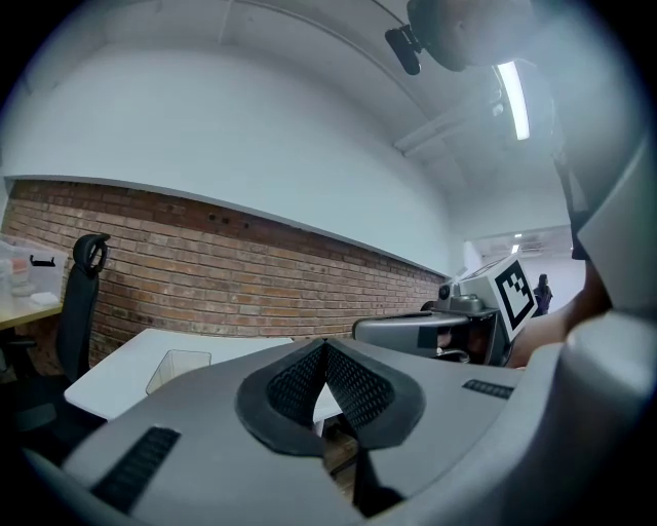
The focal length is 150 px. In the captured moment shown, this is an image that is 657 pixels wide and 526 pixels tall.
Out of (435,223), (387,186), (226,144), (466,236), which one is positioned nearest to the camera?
(226,144)

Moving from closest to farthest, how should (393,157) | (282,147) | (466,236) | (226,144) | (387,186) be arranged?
(226,144), (282,147), (387,186), (393,157), (466,236)

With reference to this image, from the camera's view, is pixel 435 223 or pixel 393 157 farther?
pixel 435 223

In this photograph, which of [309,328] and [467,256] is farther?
[467,256]

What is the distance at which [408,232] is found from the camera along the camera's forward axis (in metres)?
1.469

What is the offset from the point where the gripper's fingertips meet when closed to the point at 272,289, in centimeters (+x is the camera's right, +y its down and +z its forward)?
(-32.9, 9.4, 76.4)

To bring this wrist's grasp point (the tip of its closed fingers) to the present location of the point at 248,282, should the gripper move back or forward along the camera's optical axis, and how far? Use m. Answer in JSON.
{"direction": "forward", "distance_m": 0.694}

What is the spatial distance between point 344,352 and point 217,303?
2.845 ft

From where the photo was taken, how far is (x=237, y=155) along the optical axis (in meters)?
0.660

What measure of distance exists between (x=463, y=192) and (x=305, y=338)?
3.546 metres

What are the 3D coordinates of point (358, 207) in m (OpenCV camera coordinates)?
(0.234, -0.424, 1.098)

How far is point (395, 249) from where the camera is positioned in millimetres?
1320

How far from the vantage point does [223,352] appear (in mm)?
547

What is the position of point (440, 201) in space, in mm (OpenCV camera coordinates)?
(1963, -1077, 2224)

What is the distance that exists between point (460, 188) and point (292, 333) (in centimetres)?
363.0

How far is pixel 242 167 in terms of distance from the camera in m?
0.678

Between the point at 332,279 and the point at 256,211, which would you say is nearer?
the point at 256,211

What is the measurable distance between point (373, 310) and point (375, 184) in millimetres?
1116

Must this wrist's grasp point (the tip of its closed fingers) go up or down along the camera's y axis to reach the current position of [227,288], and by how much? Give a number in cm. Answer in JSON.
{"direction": "down", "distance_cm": 7.6}

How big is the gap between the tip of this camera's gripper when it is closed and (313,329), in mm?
975

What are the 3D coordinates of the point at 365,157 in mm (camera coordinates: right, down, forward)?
(345, -951, 1204)

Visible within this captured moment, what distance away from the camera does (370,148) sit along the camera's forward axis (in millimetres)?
1252

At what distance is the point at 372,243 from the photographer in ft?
3.763

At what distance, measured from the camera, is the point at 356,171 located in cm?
112.2

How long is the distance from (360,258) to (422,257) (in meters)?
0.888

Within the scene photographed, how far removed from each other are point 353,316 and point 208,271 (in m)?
1.040

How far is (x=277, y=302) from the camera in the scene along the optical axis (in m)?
0.884
